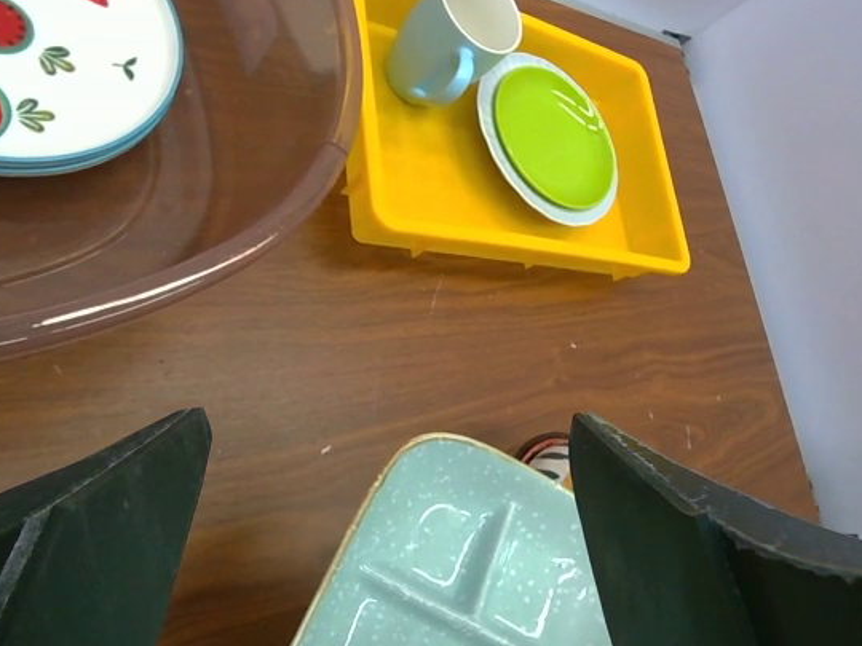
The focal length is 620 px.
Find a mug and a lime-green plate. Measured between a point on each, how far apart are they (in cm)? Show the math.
Mug: at (465, 26), depth ≈ 50.5 cm
Lime-green plate: at (554, 134), depth ≈ 60.6 cm
Gap in the image plane ≈ 11.1 cm
Depth gap = 60.6 − 50.5 = 10.1 cm
Total distance = √(gap in the image plane² + depth gap²) = √(11.1² + 10.1²) = 15.0 cm
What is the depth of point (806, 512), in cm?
75.1
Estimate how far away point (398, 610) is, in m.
0.255
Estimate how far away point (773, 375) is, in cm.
79.2
